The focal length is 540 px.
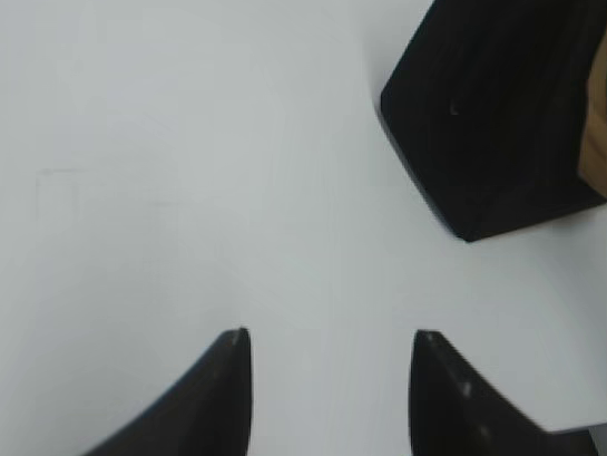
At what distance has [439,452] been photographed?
0.314ft

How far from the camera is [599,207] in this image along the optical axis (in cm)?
42.6

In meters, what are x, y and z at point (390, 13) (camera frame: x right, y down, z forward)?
(0.088, -0.217, 0.554)

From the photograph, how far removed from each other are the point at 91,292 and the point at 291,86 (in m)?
0.241

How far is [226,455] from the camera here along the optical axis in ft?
0.314

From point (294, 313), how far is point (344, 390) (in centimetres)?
5.8

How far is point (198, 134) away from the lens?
1.432ft

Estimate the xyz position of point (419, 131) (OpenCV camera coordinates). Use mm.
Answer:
(86, -72, 404)

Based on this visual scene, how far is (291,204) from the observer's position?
406mm

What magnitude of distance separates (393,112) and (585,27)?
0.187 metres

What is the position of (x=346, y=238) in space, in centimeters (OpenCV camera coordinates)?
(3.1, 0.7, 39.3)

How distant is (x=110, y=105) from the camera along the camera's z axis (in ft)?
1.458

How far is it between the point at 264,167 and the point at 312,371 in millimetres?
165

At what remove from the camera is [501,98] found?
0.315 metres

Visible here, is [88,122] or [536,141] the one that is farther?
[88,122]

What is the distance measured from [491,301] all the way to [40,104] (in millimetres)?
371

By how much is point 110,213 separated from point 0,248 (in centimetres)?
7.0

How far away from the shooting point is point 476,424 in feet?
0.265

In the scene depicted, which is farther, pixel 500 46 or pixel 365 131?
pixel 365 131

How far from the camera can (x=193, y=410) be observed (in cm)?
8.4

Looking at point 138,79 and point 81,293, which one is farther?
point 138,79
